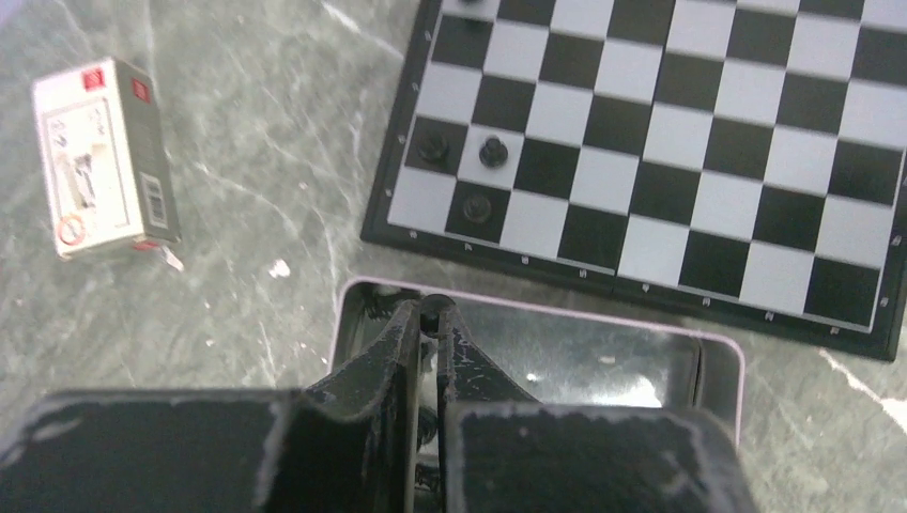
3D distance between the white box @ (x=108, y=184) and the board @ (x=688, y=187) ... 32 cm
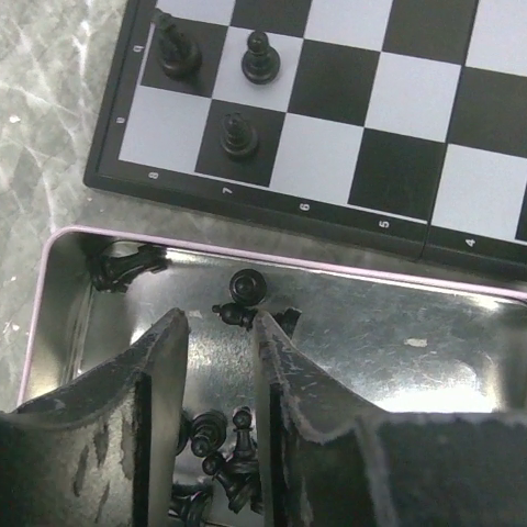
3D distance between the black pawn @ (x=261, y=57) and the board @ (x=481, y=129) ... 9 cm
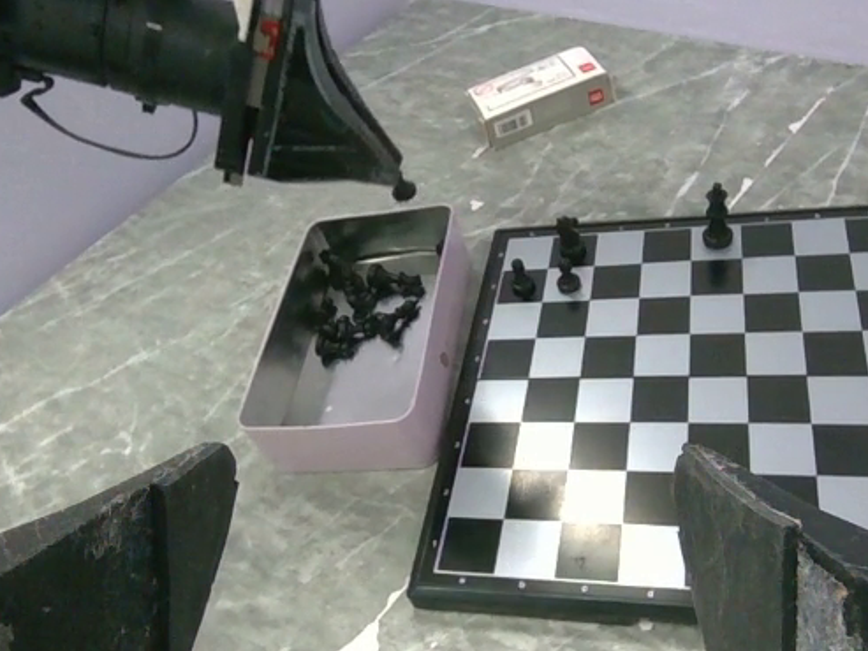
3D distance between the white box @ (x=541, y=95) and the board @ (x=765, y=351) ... 31 cm
